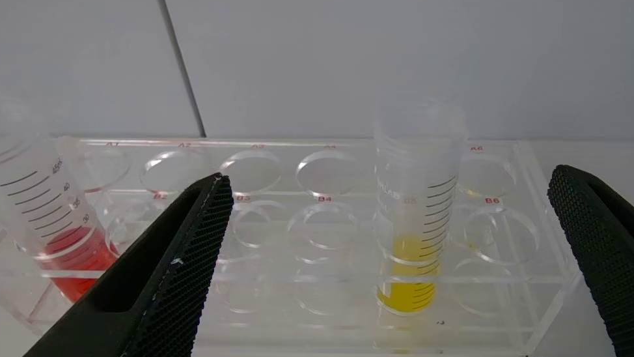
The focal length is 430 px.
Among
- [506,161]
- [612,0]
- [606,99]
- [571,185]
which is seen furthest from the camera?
[606,99]

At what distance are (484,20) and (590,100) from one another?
107 mm

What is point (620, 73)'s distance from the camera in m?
0.279

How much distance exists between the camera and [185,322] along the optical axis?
0.093 metres

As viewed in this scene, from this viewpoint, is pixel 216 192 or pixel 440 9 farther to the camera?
pixel 440 9

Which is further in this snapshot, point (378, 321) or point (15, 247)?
point (378, 321)

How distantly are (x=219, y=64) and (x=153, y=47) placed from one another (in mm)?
43

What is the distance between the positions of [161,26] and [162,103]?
61mm

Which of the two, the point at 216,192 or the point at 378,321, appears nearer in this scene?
the point at 216,192

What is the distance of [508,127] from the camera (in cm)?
31.6

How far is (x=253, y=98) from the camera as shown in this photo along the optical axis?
0.318 meters

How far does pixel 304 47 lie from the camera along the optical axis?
28.7cm

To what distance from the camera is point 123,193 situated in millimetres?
219

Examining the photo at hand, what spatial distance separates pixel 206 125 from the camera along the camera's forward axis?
33.8 centimetres

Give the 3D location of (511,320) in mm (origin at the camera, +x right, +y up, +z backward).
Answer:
(100, -73, -206)

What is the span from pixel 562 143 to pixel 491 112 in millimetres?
65

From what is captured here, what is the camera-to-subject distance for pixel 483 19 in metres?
0.264

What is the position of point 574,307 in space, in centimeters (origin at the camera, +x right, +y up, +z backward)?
(13.8, -6.9, -21.2)

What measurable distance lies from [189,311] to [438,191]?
85 mm

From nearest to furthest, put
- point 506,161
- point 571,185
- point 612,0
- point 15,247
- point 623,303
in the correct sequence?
point 623,303, point 571,185, point 15,247, point 506,161, point 612,0

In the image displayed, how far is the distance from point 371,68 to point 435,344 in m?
0.184

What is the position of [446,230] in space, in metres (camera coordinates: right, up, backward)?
(0.050, -0.020, -0.158)

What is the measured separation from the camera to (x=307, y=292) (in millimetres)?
221
